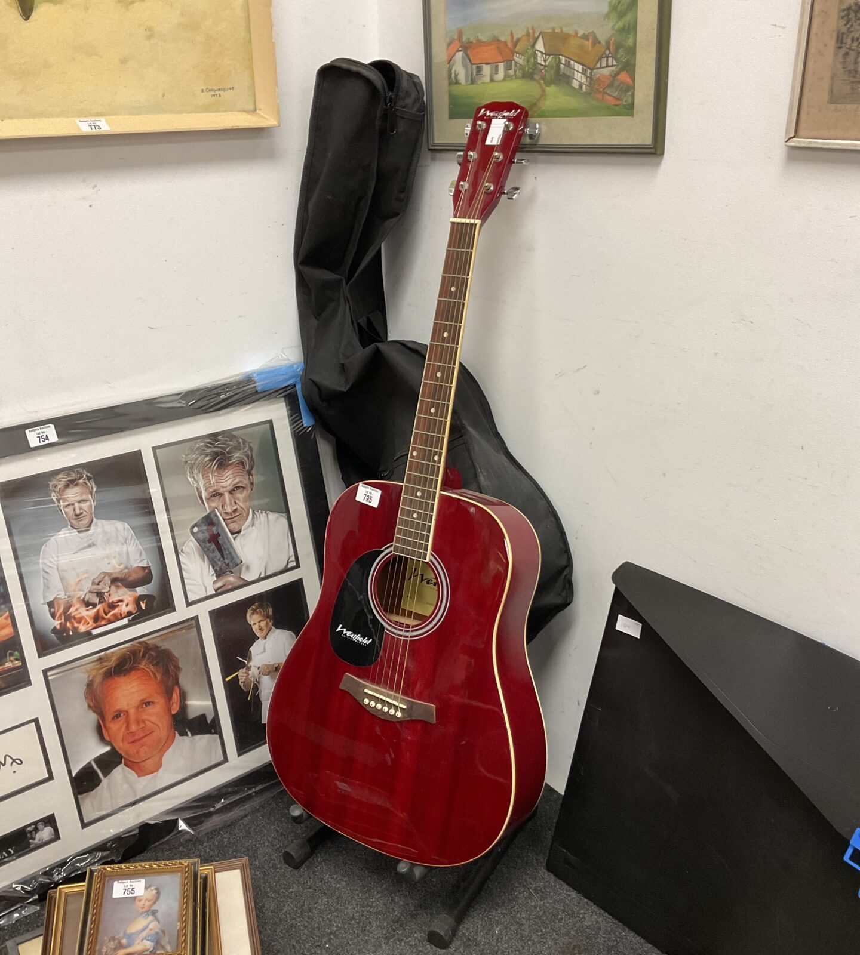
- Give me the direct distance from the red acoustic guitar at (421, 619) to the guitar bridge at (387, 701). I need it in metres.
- 0.123 metres.
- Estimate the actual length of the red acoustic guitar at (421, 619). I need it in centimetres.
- 102.7 centimetres.
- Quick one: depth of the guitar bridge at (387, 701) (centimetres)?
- 175.3 centimetres.
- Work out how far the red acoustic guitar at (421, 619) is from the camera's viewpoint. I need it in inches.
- 70.0 inches.
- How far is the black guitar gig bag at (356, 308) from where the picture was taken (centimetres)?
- 199.6 centimetres.
